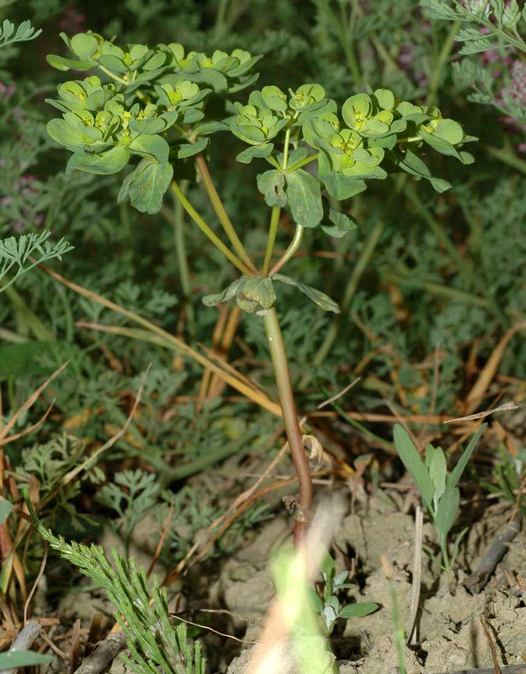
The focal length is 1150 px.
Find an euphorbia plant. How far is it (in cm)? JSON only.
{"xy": [274, 133], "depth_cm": 24.0}
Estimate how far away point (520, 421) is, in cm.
35.9
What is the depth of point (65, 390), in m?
0.348
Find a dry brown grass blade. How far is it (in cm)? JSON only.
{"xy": [166, 339], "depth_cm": 34.3}
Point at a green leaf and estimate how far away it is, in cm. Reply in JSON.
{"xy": [414, 465], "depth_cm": 27.2}
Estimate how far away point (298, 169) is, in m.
0.252
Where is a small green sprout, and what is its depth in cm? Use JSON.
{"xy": [437, 487], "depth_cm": 27.6}
